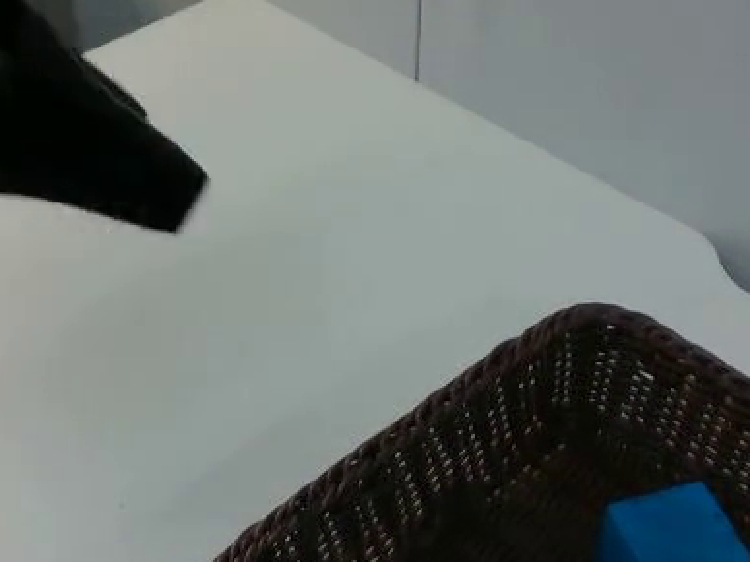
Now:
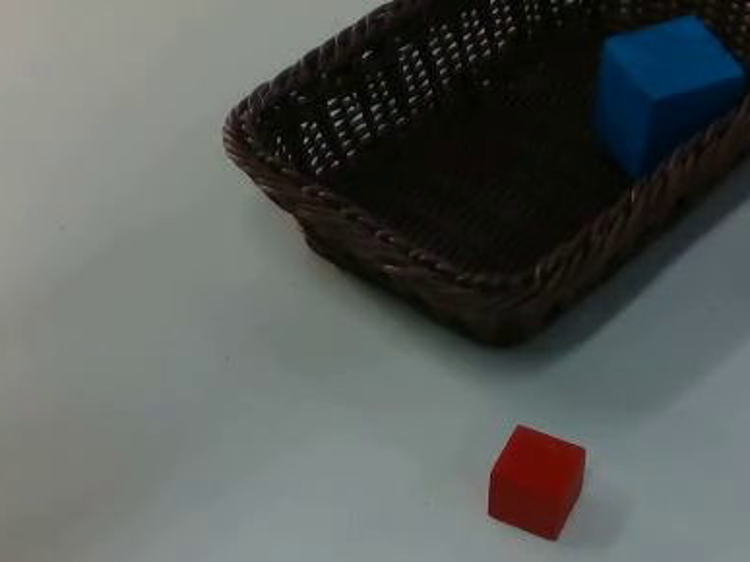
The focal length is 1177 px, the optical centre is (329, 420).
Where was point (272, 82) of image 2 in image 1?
[258, 527]
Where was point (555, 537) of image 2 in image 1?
out of view
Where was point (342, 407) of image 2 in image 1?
out of view
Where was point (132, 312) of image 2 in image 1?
out of view
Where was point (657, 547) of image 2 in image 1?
out of view
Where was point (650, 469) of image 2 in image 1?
out of view
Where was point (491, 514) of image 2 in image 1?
out of view
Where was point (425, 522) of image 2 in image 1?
out of view
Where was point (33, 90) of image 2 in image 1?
out of view
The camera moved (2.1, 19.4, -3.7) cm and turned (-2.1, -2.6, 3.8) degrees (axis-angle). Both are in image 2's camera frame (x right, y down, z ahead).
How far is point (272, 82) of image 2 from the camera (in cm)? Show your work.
In image 1: (258, 527)
Lens distortion: small
Without the rotation = (258, 527) rotated by (2.1, 2.6, -3.8) degrees = (317, 486)
Shift in y = 486 - 82 = 404 px
Pixels from centre = 486 - 420 = 66 px
Depth = (focal length × move down - pixels from centre × move ahead) / shift = (1177 × 19.4 - 66 × (-3.7)) / 404 = (22833.8 - (-244.2)) / 404 = 23078 / 404 = 57.1 cm
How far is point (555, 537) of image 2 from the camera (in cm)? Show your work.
In image 1: out of view, so can't triangulate
Depth by eye ≈ 46.6 cm
